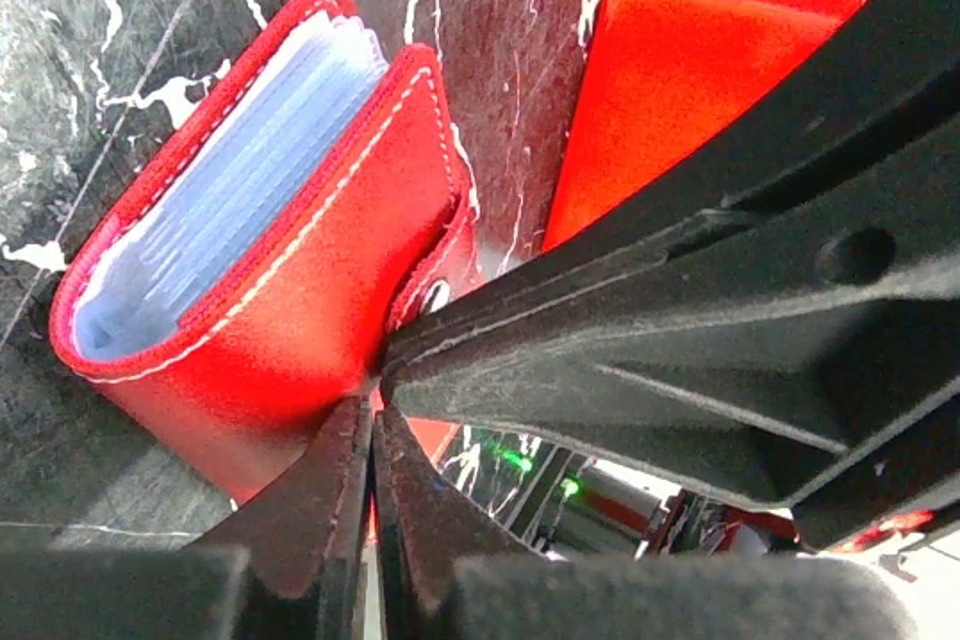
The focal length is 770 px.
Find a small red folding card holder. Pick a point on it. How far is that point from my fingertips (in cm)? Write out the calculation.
Where the fingertips would meet: at (367, 415), depth ≈ 14.9 cm
Small red folding card holder: at (234, 387), depth ≈ 11.2 cm
Forward = object depth - fingertip depth = 11.2 - 14.9 = -3.7 cm
Right of the fingertips ≈ -1.9 cm
Down from the fingertips ≈ -0.8 cm
Distance = √(forward² + right² + down²) = √((-3.7)² + (-1.9)² + (-0.8)²) = 4.2 cm
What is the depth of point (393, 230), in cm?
12.9
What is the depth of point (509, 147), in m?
0.23
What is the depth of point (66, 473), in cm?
12.6
